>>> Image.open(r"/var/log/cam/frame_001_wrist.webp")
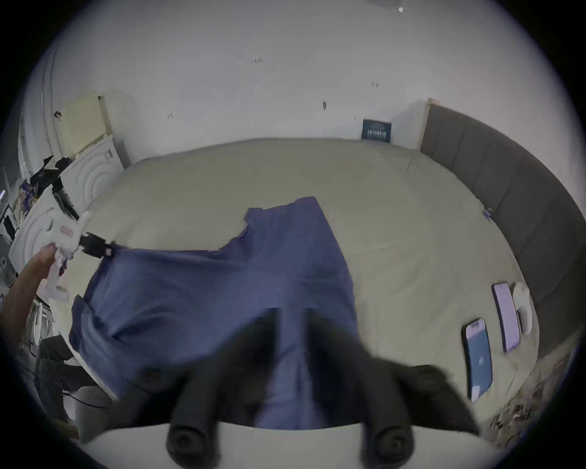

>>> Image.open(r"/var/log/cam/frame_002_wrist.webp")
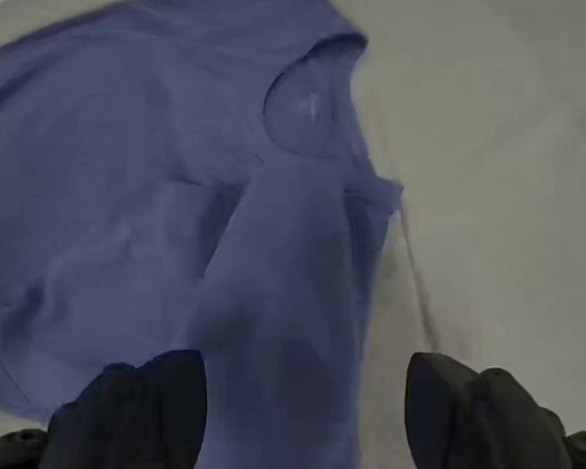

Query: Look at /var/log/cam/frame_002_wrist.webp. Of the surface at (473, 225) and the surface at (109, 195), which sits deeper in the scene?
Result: the surface at (109, 195)
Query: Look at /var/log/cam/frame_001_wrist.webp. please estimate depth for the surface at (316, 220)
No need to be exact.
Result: around 14 in
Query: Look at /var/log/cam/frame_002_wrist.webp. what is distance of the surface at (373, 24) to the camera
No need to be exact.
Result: around 12 in
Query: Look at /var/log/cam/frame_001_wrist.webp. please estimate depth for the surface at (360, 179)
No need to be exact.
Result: around 19 in
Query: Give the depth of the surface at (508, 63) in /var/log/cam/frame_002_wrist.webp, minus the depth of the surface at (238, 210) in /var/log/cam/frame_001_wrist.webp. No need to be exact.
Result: -5 in
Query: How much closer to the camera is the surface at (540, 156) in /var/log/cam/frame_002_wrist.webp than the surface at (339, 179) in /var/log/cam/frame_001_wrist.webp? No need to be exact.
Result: 11 in
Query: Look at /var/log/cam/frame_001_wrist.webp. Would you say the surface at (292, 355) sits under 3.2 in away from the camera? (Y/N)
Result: N
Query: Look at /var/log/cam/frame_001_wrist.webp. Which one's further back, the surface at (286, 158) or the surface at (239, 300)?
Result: the surface at (286, 158)
